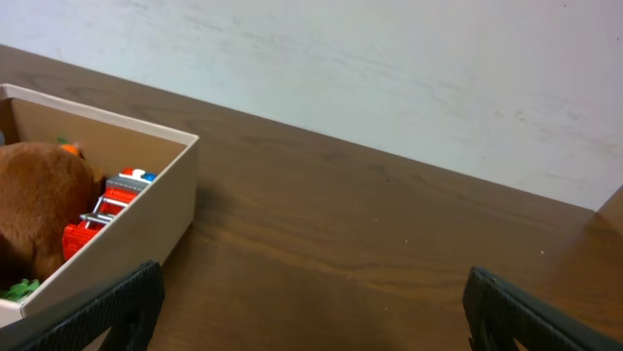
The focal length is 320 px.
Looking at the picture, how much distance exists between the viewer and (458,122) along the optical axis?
0.57m

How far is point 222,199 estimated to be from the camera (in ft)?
1.25

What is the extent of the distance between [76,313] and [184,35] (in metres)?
0.59

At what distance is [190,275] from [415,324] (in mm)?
214

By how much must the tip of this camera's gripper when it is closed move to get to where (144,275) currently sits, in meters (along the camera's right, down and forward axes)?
(-0.045, -0.007, -0.009)

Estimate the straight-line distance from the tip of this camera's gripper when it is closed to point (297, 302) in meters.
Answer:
0.21

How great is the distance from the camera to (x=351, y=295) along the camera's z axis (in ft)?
1.01

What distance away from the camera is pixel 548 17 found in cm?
48.0

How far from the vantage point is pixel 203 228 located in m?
0.33

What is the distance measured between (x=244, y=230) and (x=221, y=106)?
13.38 inches

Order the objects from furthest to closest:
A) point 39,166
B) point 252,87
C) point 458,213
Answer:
point 252,87 > point 458,213 > point 39,166

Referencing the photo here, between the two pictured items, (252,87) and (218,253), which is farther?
(252,87)

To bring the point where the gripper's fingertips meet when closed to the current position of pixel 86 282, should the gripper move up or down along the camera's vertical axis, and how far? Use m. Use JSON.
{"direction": "down", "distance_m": 0.023}

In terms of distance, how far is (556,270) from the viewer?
42.2 centimetres

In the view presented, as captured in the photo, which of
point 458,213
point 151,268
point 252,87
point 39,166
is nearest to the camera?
point 151,268

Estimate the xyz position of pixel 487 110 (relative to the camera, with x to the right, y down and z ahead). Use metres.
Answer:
(0.317, -0.113, 0.557)

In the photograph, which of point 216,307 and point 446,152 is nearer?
point 216,307

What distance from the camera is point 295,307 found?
0.922 feet

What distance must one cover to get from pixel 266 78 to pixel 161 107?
19.0 centimetres

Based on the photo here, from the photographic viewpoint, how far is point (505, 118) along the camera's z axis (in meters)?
0.56

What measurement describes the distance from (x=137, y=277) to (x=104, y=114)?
250 millimetres

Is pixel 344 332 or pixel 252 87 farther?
pixel 252 87

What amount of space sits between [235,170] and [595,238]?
23.71 inches

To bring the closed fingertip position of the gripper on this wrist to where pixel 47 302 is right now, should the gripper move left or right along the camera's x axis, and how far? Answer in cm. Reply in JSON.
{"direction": "left", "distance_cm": 11.9}

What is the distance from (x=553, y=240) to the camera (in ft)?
1.60

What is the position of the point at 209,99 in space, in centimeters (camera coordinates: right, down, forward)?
(-19.2, -14.4, 61.3)

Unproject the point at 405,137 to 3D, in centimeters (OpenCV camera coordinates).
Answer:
(18.4, -6.9, 60.0)
